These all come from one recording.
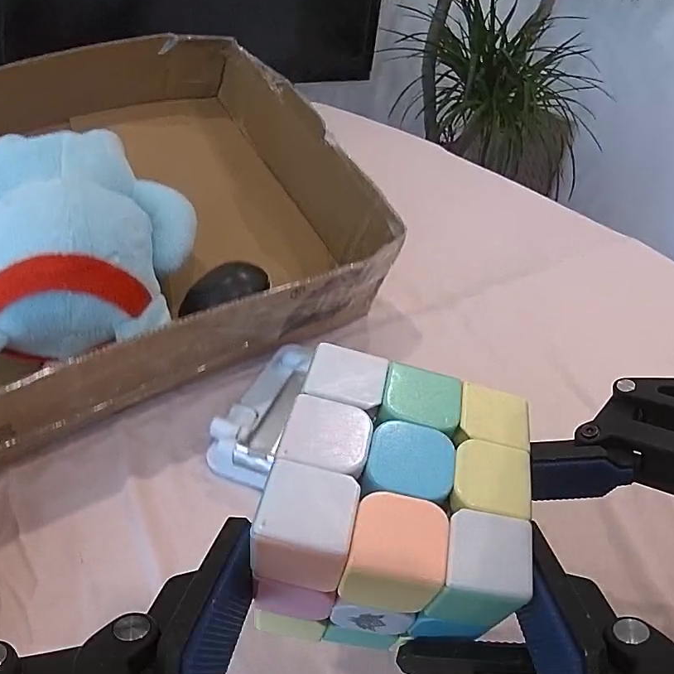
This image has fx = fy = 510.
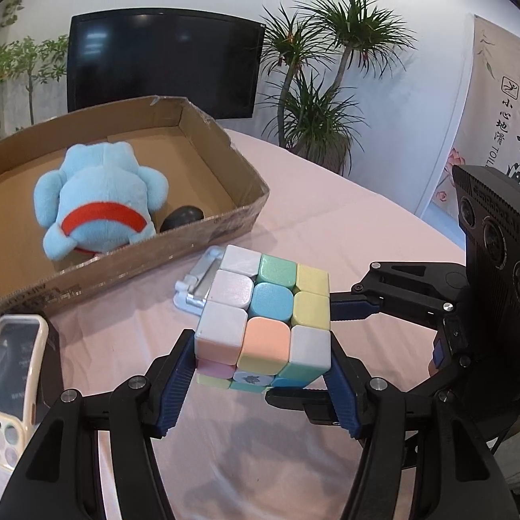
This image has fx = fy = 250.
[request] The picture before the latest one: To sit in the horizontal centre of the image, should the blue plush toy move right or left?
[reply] Right.
